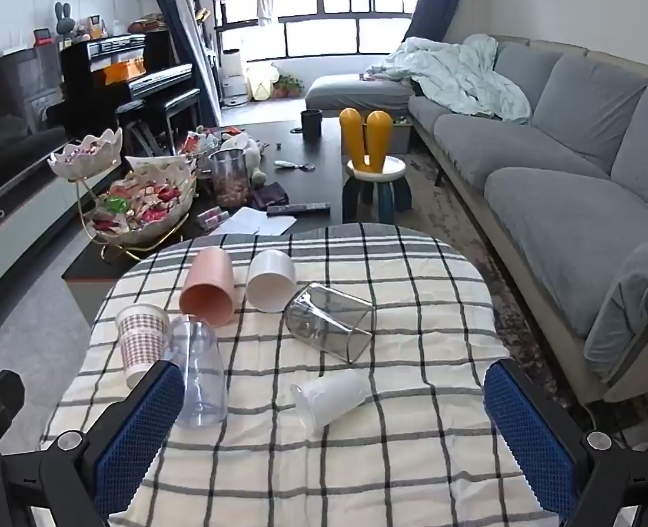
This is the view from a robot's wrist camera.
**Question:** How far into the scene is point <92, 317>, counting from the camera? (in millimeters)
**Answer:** approximately 795 mm

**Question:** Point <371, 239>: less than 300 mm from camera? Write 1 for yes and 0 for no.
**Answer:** 0

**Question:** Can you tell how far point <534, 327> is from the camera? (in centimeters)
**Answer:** approximately 103.1 cm

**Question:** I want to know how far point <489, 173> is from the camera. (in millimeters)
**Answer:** approximately 1160 mm

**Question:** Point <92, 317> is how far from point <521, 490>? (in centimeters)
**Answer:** approximately 95.6 cm

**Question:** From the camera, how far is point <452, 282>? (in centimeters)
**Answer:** approximately 50.4 cm

